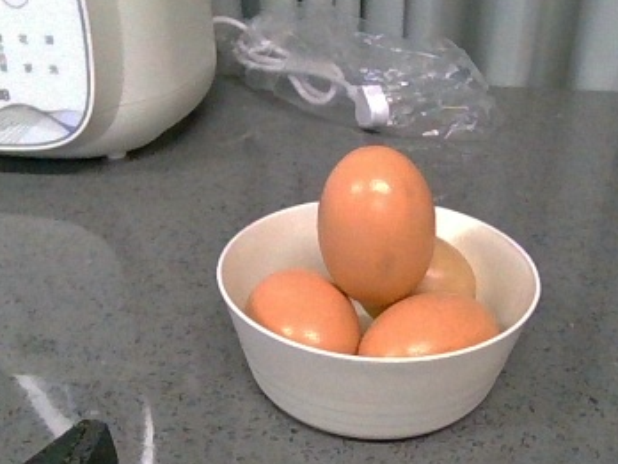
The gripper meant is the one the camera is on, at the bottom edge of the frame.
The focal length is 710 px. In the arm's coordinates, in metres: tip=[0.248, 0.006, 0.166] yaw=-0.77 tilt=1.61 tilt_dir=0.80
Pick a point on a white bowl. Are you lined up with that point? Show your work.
White bowl: pixel (375, 392)
Spot straight below the gripper: below the picture
Gap right in the picture ≈ 0.006 m
Gap up in the picture ≈ 0.107 m
Picture right, in the arm's axes = (cos(yaw), sin(yaw)) = (cos(-0.77), sin(-0.77)) = (0.718, -0.696)
Picture up, in the arm's axes = (-sin(yaw), cos(yaw)) = (0.696, 0.718)
Move = gap right × picture right + gap up × picture up = 0.006 × (0.718, -0.696) + 0.107 × (0.696, 0.718) = (0.079, 0.073) m
Goal = tip + move = (0.248, 0.006) + (0.079, 0.073) = (0.327, 0.079) m
Distance to move = √(0.079² + 0.073²) = 0.108 m
Lined up (within 0.02 m)? 0.108 ≥ 0.02, so no
